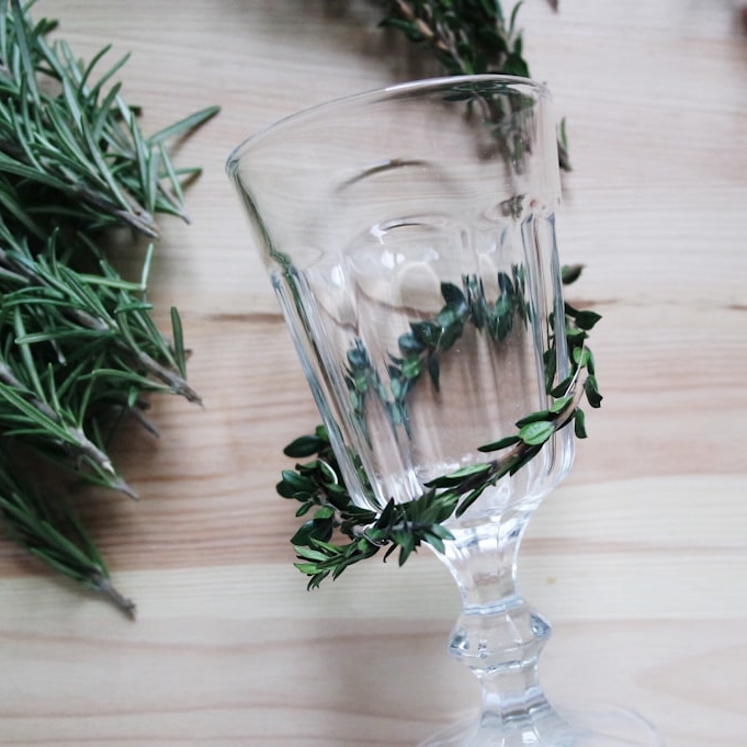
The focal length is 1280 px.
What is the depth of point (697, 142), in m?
0.438
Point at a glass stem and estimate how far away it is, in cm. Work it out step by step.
Location: (496, 621)
Edge pixels: (480, 524), (513, 724)
Size in pixels = √((513 − 480)² + (724 − 524)²) = 203 px
Real size ≈ 6.1 cm
Depth = focal length × real size / size in pixels = 1280 × 6.1 / 203 = 38.5 cm
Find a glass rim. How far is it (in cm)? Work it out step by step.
Location: (372, 97)
Edge pixels: (229, 154), (543, 83)
Size in pixels = √((543 − 229)² + (154 − 83)²) = 322 px
Real size ≈ 8.5 cm
Depth = focal length × real size / size in pixels = 1280 × 8.5 / 322 = 33.8 cm
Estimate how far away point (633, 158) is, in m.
0.436
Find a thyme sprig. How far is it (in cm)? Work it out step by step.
Location: (441, 489)
Edge pixels: (296, 564), (597, 320)
Size in pixels = √((597 − 296)² + (564 − 320)²) = 387 px
Real size ≈ 10.8 cm
Depth = focal length × real size / size in pixels = 1280 × 10.8 / 387 = 35.7 cm
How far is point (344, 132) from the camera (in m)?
0.340
